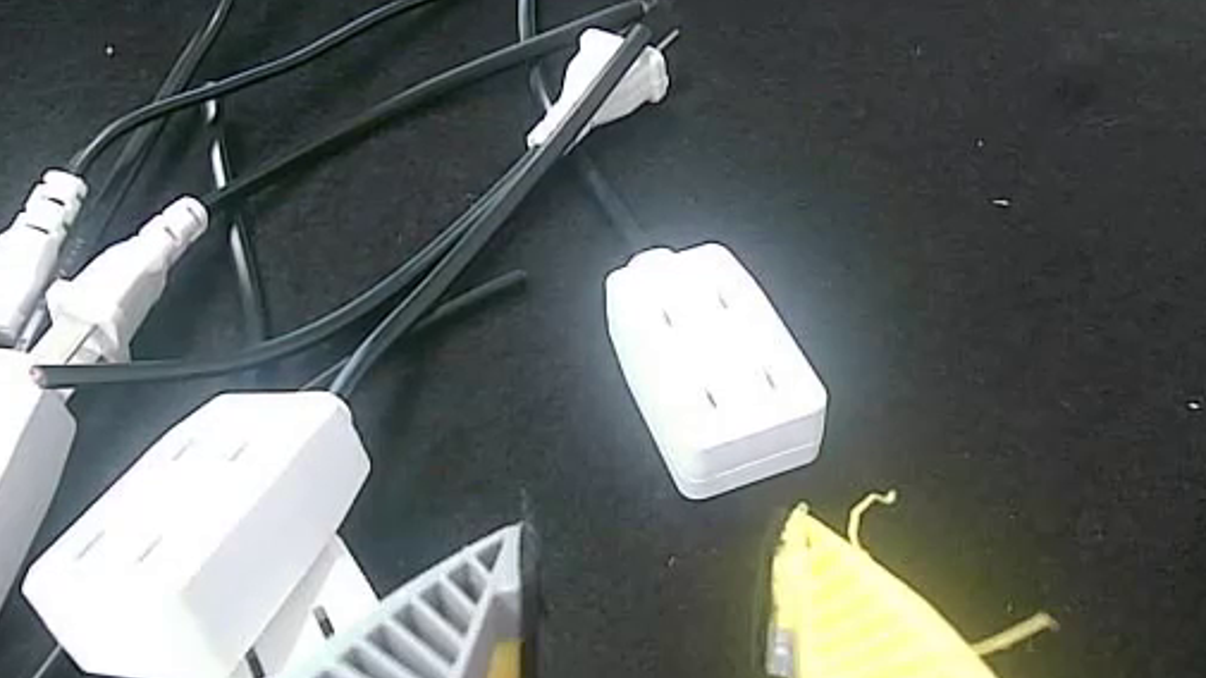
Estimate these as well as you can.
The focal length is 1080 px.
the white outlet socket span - 5.3 cm
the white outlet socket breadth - 3.3 cm
